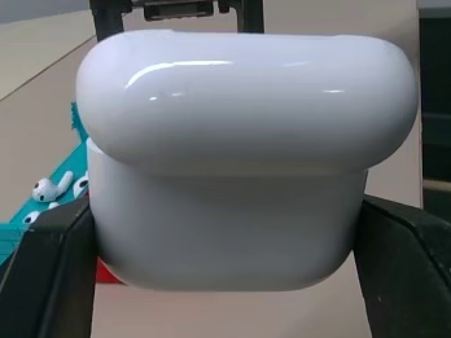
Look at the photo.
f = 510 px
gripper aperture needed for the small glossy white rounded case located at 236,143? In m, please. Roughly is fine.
I'd put it at 0.05 metres.
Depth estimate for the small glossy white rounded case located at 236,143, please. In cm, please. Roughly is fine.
The camera is 7 centimetres from the small glossy white rounded case located at 236,143.
